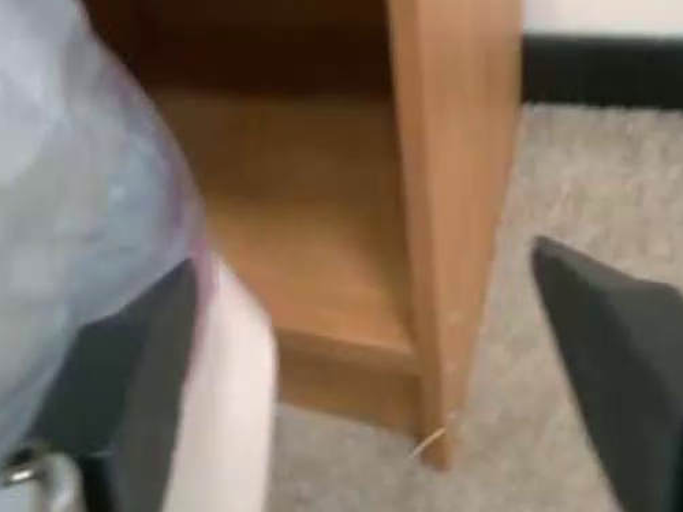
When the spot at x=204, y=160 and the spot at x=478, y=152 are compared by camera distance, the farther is the spot at x=204, y=160.
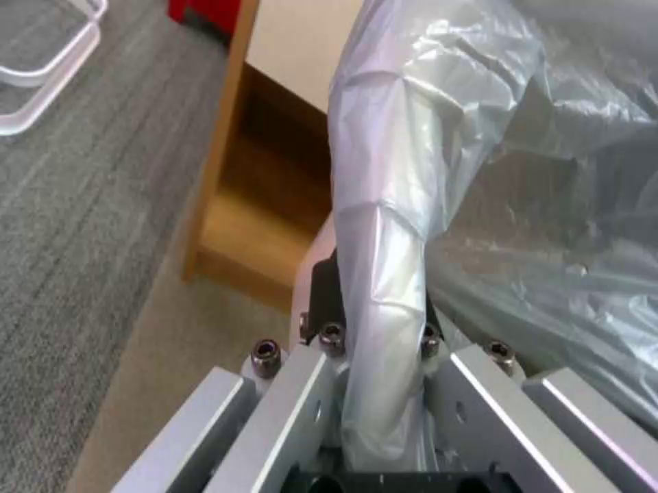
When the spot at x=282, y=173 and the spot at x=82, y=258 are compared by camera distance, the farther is the spot at x=282, y=173.
